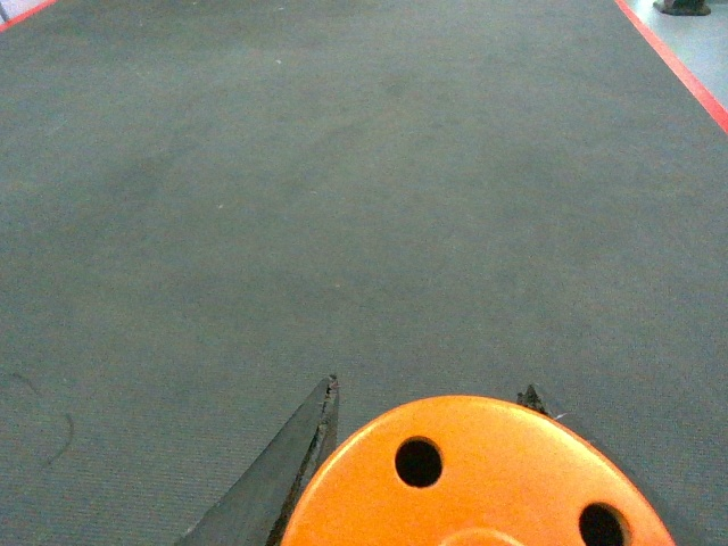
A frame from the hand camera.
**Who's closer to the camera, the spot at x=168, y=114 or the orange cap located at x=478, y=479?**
The orange cap located at x=478, y=479.

